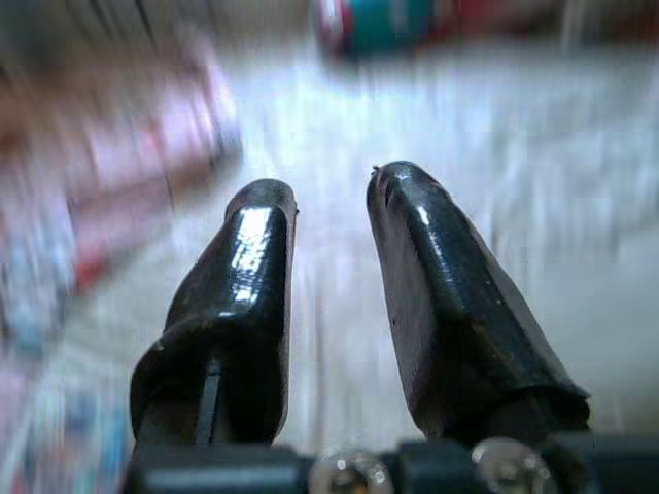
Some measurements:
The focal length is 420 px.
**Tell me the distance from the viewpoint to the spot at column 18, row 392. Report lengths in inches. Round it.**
18 inches

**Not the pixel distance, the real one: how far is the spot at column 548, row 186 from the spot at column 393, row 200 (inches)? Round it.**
30 inches

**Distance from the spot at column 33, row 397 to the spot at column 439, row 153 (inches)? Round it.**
30 inches

